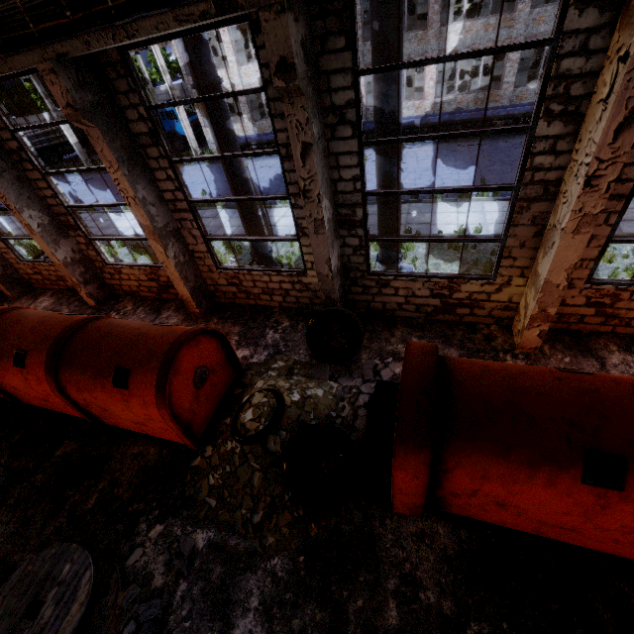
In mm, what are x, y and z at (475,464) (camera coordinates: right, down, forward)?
(2073, 1918, 4133)

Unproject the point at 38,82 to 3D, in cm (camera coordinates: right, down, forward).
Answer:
(-2352, -1976, 2673)

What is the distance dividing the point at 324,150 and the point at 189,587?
7.86 m

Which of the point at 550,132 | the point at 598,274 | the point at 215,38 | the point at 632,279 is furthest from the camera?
the point at 215,38

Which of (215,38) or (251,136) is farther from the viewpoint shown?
(215,38)

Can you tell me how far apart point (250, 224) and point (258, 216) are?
1.07 ft

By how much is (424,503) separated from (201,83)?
908 centimetres

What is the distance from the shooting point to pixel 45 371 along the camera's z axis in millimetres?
6703

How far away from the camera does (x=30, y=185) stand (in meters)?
9.16

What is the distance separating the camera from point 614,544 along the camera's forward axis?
13.8ft

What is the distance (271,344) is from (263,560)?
15.8 ft

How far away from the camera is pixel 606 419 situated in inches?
150

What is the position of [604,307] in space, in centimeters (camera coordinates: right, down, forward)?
(615, -20, 677)

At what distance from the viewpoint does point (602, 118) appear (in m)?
4.27

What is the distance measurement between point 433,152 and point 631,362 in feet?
54.0

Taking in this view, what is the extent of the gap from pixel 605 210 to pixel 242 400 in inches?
315

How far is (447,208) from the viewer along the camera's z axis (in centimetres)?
1361

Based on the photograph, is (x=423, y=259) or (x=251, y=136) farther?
(x=251, y=136)

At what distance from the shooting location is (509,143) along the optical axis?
59.1ft

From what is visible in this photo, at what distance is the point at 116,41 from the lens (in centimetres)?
505

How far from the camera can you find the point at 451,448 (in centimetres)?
421

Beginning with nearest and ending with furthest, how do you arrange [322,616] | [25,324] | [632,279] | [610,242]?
1. [322,616]
2. [610,242]
3. [632,279]
4. [25,324]

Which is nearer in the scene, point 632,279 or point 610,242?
point 610,242
